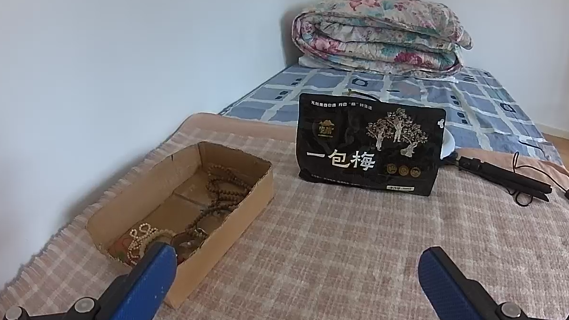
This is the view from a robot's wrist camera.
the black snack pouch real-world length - 24.3 centimeters
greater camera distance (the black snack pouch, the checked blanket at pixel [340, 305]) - the black snack pouch
